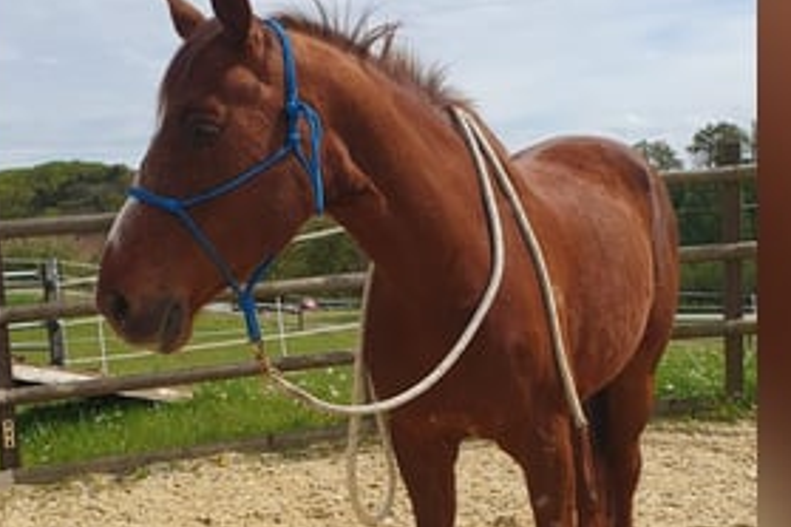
Relative to the camera, the white lead rope sits at a depth of 3.11 meters.
From the viewpoint of this photo, the chestnut horse is 3.20 meters away.
The distance from the white lead rope @ x=477, y=315 to the chestnut horse @ x=432, y=293 is 0.15 meters.
Pixel x=452, y=392 has a depth from the camera of 3.28 meters.
From the look of it, pixel x=392, y=310 is 3.29 meters from the camera.
